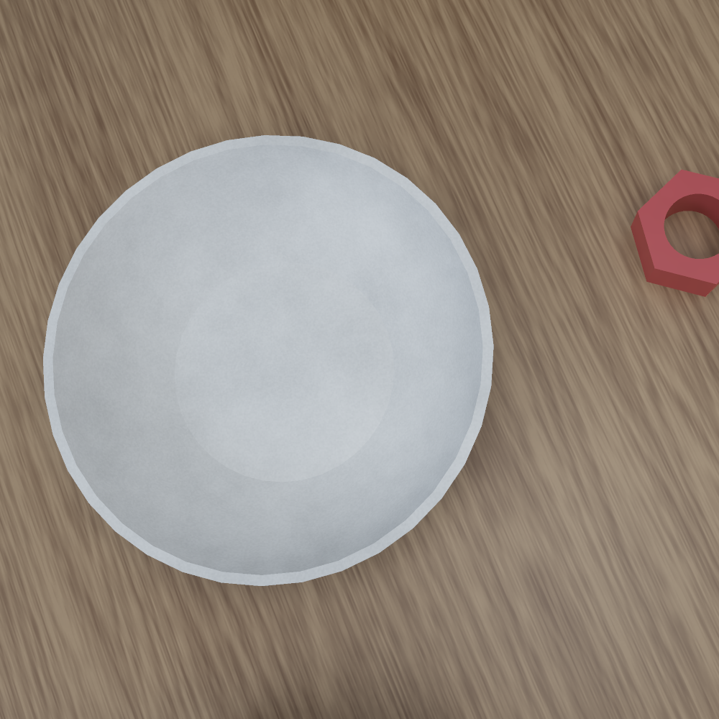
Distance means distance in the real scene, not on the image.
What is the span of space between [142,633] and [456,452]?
119 millimetres

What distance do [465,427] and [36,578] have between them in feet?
0.487

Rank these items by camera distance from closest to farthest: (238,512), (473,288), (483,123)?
1. (473,288)
2. (238,512)
3. (483,123)

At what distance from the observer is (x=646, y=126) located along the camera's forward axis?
0.354 metres

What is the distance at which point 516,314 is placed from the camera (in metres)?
0.348

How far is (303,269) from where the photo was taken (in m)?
0.354

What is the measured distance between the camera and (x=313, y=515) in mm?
331

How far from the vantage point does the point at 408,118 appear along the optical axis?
14.30 inches

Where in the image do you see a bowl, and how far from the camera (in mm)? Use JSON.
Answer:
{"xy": [268, 360], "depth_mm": 350}

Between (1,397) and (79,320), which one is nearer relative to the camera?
(79,320)

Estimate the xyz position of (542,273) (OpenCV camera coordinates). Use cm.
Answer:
(5.8, -2.7, 34.9)

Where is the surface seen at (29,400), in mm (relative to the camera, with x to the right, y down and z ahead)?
(-109, 14, 361)

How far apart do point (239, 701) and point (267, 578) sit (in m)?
0.055

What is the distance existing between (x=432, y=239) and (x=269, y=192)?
2.19 inches

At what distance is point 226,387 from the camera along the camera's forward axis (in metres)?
0.350

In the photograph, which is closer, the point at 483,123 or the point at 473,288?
the point at 473,288

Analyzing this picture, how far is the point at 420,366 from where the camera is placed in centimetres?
33.8

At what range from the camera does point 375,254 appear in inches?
13.54
